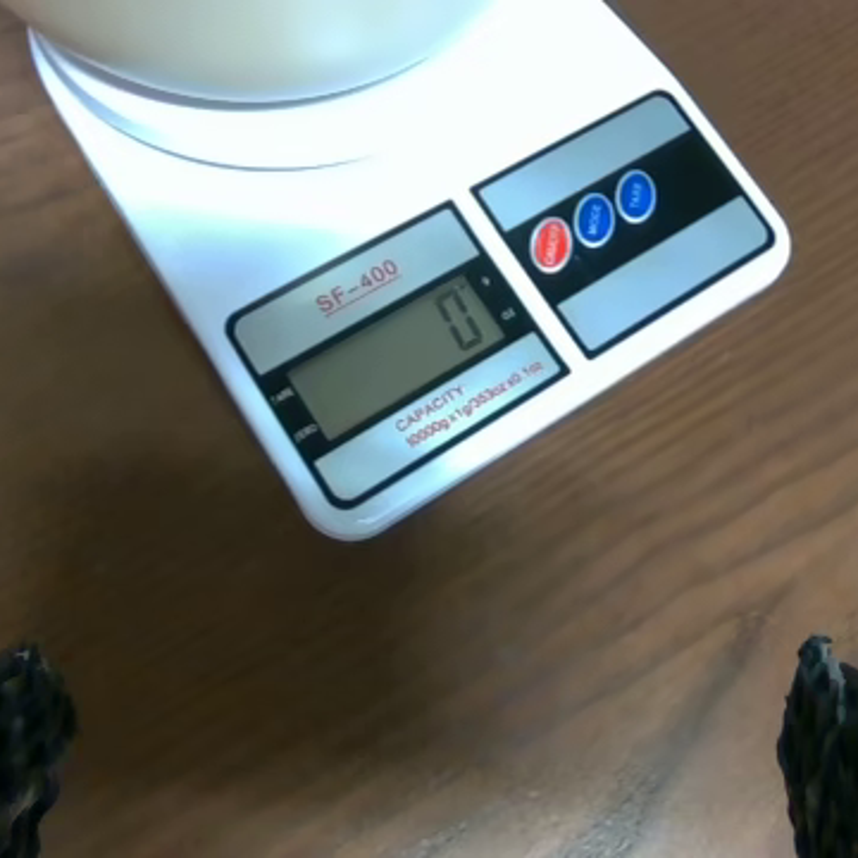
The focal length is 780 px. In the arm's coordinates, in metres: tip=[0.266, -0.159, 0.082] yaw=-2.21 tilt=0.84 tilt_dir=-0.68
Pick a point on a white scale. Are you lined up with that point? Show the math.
White scale: pixel (423, 287)
Going straight down, the gripper lands at: (409, 721)
Error right in the picture ≈ 0.001 m
Error up in the picture ≈ 0.102 m
Picture right, in the arm's axes = (cos(yaw), sin(yaw)) = (cos(-2.21), sin(-2.21)) = (-0.597, -0.803)
Picture up, in the arm's axes = (-sin(yaw), cos(yaw)) = (0.803, -0.597)
Move = error right · picture right + error up · picture up = 0.001 · (-0.597, -0.803) + 0.102 · (0.803, -0.597) = (0.081, -0.062) m
Goal = tip + move = (0.266, -0.159) + (0.081, -0.062) = (0.347, -0.221) m
Distance to move = √(0.081² + (-0.062)²) = 0.102 m
Lined up (within 0.02 m)? 0.102 ≥ 0.02, so no
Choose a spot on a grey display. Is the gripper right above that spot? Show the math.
Grey display: pixel (430, 337)
Going straight down, the gripper lands at: (409, 721)
Error right in the picture ≈ 0.002 m
Error up in the picture ≈ 0.089 m
Picture right, in the arm's axes = (cos(yaw), sin(yaw)) = (cos(-2.21), sin(-2.21)) = (-0.597, -0.803)
Picture up, in the arm's axes = (-sin(yaw), cos(yaw)) = (0.803, -0.597)
Move = error right · picture right + error up · picture up = 0.002 · (-0.597, -0.803) + 0.089 · (0.803, -0.597) = (0.070, -0.055) m
Goal = tip + move = (0.266, -0.159) + (0.070, -0.055) = (0.336, -0.214) m
Distance to move = √(0.070² + (-0.055)²) = 0.089 m
Lined up (within 0.02 m)? 0.089 ≥ 0.02, so no
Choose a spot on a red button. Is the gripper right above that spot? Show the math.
Red button: pixel (551, 237)
Going straight down, the gripper lands at: (409, 721)
Error right in the picture ≈ 0.034 m
Error up in the picture ≈ 0.119 m
Picture right, in the arm's axes = (cos(yaw), sin(yaw)) = (cos(-2.21), sin(-2.21)) = (-0.597, -0.803)
Picture up, in the arm's axes = (-sin(yaw), cos(yaw)) = (0.803, -0.597)
Move = error right · picture right + error up · picture up = 0.034 · (-0.597, -0.803) + 0.119 · (0.803, -0.597) = (0.075, -0.098) m
Goal = tip + move = (0.266, -0.159) + (0.075, -0.098) = (0.341, -0.257) m
Distance to move = √(0.075² + (-0.098)²) = 0.123 m
Lined up (within 0.02 m)? 0.123 ≥ 0.02, so no
